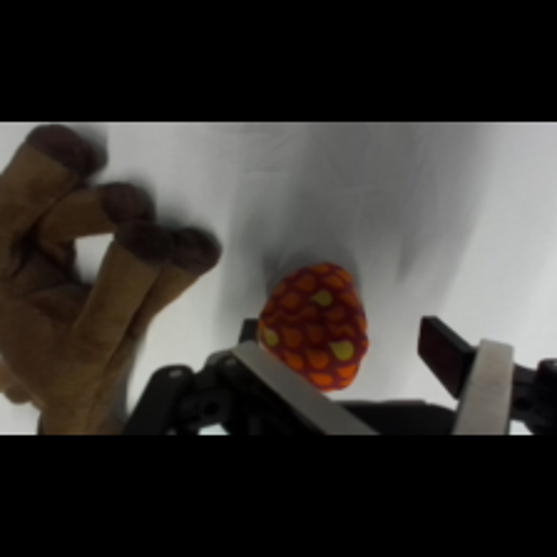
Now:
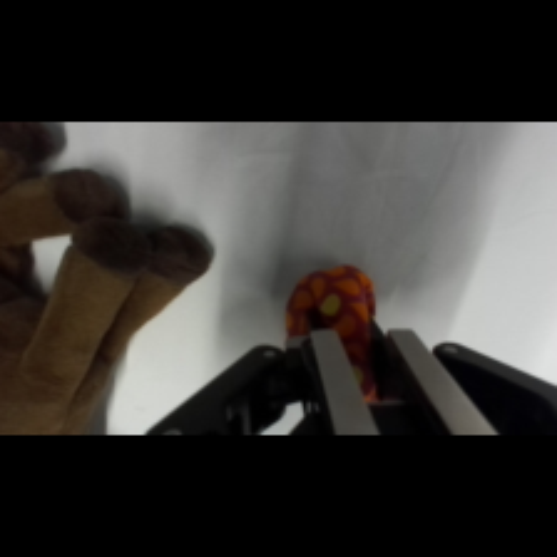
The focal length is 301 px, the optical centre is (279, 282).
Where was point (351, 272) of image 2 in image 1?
[334, 270]
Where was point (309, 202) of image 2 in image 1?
[300, 210]
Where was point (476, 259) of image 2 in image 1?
[439, 260]
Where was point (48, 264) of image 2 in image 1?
[88, 258]
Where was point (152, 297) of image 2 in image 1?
[173, 284]
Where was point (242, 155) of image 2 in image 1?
[246, 172]
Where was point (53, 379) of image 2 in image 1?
[96, 344]
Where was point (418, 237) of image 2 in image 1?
[390, 240]
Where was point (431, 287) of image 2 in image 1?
[402, 282]
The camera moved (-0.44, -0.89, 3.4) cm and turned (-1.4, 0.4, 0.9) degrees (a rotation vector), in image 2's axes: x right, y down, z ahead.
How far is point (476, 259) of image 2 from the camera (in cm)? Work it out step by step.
Match in image 1: (439, 260)
Lens distortion: small
With the camera's turn undone = (439, 260) rotated by (1.4, -0.4, -0.9) degrees = (436, 250)
Disparity in x = 436 - 476 = -40 px
Pixels from centre = 436 - 279 = 157 px
Depth = (focal length * move right - pixels from centre * move ahead) / disparity = (301 * (-0.44) - 157 * 3.4) / (-40) = (-132.44 - 533.8) / (-40) = -666.24 / (-40) = 16.7 cm
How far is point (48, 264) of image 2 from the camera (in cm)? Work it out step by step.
Match in image 1: (88, 258)
Lens distortion: small
With the camera's turn undone = (88, 258) rotated by (1.4, -0.4, -0.9) degrees = (84, 254)
Disparity in x = 84 - 48 = 36 px
Pixels from centre = 84 - 279 = -195 px
Depth = (focal length * move right - pixels from centre * move ahead) / disparity = (301 * (-0.44) - (-195) * 3.4) / 36 = (-132.44 - (-663)) / 36 = 530.56 / 36 = 14.7 cm
